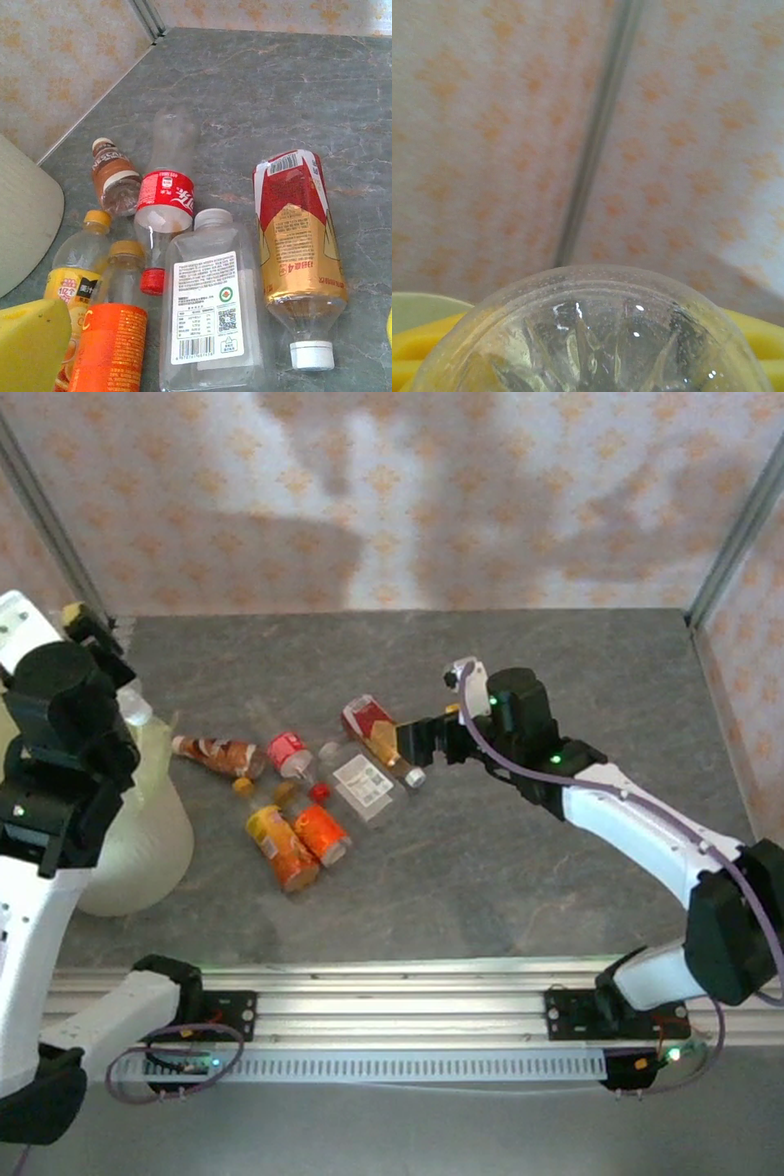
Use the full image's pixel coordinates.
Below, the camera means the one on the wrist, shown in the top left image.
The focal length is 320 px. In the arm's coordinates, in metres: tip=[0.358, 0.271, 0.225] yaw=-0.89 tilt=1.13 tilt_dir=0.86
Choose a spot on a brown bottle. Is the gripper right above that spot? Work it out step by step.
Brown bottle: pixel (112, 173)
Where the gripper would land: (319, 385)
Error right in the picture ≈ -0.194 m
Error up in the picture ≈ 0.216 m
Picture right, in the arm's axes = (cos(yaw), sin(yaw)) = (cos(-0.89), sin(-0.89)) = (0.629, -0.777)
Picture up, in the arm's axes = (-sin(yaw), cos(yaw)) = (0.777, 0.629)
Move = error right × picture right + error up × picture up = -0.194 × (0.629, -0.777) + 0.216 × (0.777, 0.629) = (0.046, 0.287) m
New position = tip + move = (0.358, 0.271) + (0.046, 0.287) = (0.404, 0.558) m
Length of the move = √(0.046² + 0.287²) = 0.291 m
Lined up (within 0.02 m)? 0.291 ≥ 0.02, so no
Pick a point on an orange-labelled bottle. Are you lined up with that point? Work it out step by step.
Orange-labelled bottle: pixel (118, 335)
Where the gripper would land: (319, 385)
Error right in the picture ≈ -0.156 m
Error up in the picture ≈ 0.038 m
Picture right, in the arm's axes = (cos(yaw), sin(yaw)) = (cos(-0.89), sin(-0.89)) = (0.629, -0.777)
Picture up, in the arm's axes = (-sin(yaw), cos(yaw)) = (0.777, 0.629)
Move = error right × picture right + error up × picture up = -0.156 × (0.629, -0.777) + 0.038 × (0.777, 0.629) = (-0.069, 0.145) m
New position = tip + move = (0.358, 0.271) + (-0.069, 0.145) = (0.289, 0.416) m
Length of the move = √((-0.069)² + 0.145²) = 0.161 m
Lined up (within 0.02 m)? 0.161 ≥ 0.02, so no
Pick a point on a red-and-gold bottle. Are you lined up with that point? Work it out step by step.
Red-and-gold bottle: pixel (298, 245)
Where the gripper would land: (319, 385)
Error right in the picture ≈ 0.007 m, after correcting for the viewing angle (in raw pixels, the point is left of the landing spot)
Error up in the picture ≈ 0.088 m
Picture right, in the arm's axes = (cos(yaw), sin(yaw)) = (cos(-0.89), sin(-0.89)) = (0.629, -0.777)
Picture up, in the arm's axes = (-sin(yaw), cos(yaw)) = (0.777, 0.629)
Move = error right × picture right + error up × picture up = 0.007 × (0.629, -0.777) + 0.088 × (0.777, 0.629) = (0.073, 0.050) m
New position = tip + move = (0.358, 0.271) + (0.073, 0.050) = (0.431, 0.321) m
Length of the move = √(0.073² + 0.050²) = 0.088 m
Lined up (within 0.02 m)? 0.088 ≥ 0.02, so no
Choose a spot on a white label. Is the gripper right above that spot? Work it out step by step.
White label: pixel (208, 318)
Where the gripper would land: (319, 385)
Error right in the picture ≈ -0.074 m
Error up in the picture ≈ 0.044 m
Picture right, in the arm's axes = (cos(yaw), sin(yaw)) = (cos(-0.89), sin(-0.89)) = (0.629, -0.777)
Picture up, in the arm's axes = (-sin(yaw), cos(yaw)) = (0.777, 0.629)
Move = error right × picture right + error up × picture up = -0.074 × (0.629, -0.777) + 0.044 × (0.777, 0.629) = (-0.012, 0.085) m
New position = tip + move = (0.358, 0.271) + (-0.012, 0.085) = (0.346, 0.356) m
Length of the move = √((-0.012)² + 0.085²) = 0.086 m
Lined up (within 0.02 m)? 0.086 ≥ 0.02, so no
